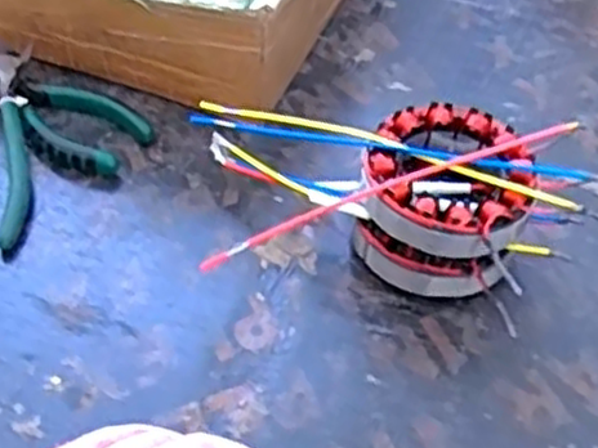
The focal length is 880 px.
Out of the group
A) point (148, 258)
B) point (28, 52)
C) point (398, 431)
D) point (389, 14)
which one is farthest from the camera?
point (389, 14)

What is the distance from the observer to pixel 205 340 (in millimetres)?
445

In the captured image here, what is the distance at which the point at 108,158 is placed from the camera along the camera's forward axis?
506 millimetres

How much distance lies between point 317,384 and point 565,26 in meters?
0.345

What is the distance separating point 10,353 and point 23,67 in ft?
0.639

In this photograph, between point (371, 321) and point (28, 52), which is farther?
point (28, 52)

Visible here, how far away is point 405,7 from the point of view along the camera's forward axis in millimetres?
634

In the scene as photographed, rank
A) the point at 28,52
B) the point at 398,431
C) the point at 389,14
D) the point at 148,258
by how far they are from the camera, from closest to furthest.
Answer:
the point at 398,431 < the point at 148,258 < the point at 28,52 < the point at 389,14

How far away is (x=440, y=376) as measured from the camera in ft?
1.439

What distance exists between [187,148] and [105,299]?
11.5 cm

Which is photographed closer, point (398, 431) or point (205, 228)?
point (398, 431)

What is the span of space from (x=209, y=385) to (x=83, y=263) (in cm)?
10.1

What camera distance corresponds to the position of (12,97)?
516 millimetres

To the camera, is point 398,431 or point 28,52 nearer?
point 398,431

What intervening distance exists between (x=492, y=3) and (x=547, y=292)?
0.859ft

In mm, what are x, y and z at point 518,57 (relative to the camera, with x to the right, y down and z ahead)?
(151, -115, 605)

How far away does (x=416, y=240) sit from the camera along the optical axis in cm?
43.2

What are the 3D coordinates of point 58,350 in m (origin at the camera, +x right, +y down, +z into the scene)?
(-0.119, 0.062, 0.436)

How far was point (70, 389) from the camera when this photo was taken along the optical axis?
0.423 metres

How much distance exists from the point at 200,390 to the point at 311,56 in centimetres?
26.2

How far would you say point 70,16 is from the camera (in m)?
0.522

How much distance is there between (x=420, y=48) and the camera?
608 mm

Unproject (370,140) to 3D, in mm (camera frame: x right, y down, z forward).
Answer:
(36, -42, 446)
